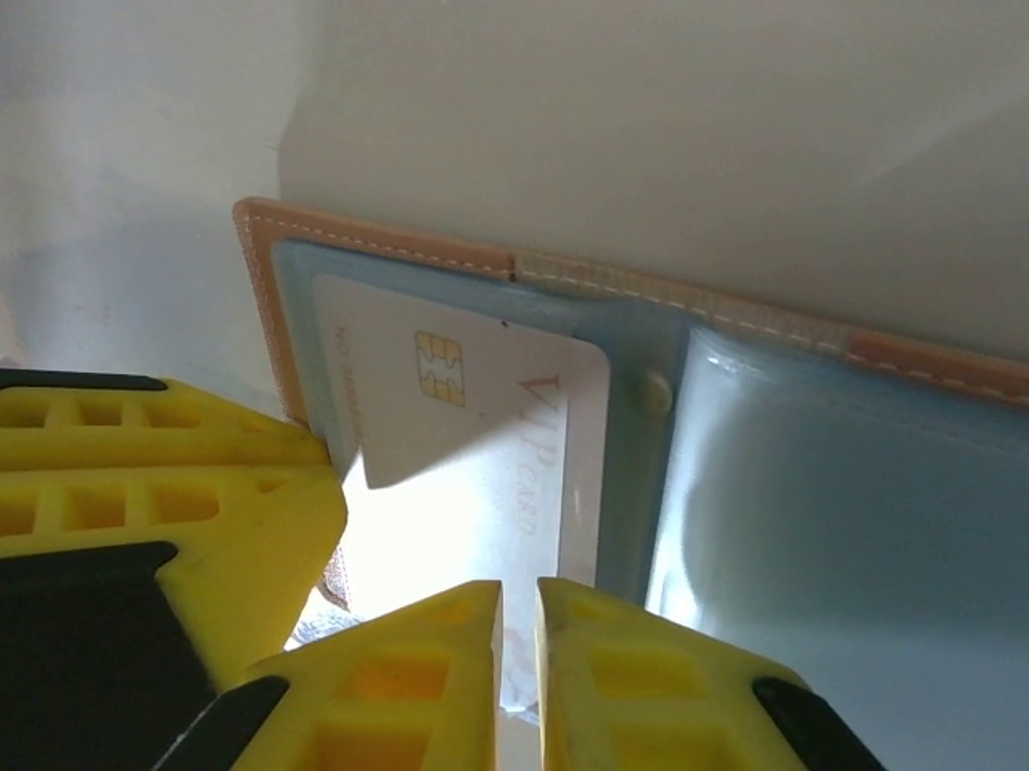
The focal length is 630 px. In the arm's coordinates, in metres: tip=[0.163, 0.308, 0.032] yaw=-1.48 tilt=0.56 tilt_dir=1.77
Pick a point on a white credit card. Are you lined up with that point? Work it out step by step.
White credit card: at (473, 413)
Going straight down, the gripper lands at: (554, 568)
Offset right in the picture: about -0.015 m
Offset up in the picture: about 0.023 m
Picture right, in the arm's axes = (cos(yaw), sin(yaw)) = (cos(-1.48), sin(-1.48)) = (0.091, -0.996)
Picture up, in the arm's axes = (-sin(yaw), cos(yaw)) = (0.996, 0.091)
Move = offset right * picture right + offset up * picture up = -0.015 * (0.091, -0.996) + 0.023 * (0.996, 0.091) = (0.022, 0.017) m
Target = tip + move = (0.163, 0.308) + (0.022, 0.017) = (0.185, 0.325) m
Length of the move = sqrt(0.022^2 + 0.017^2) = 0.028 m
Lined up (within 0.02 m)? 0.028 >= 0.02, so no
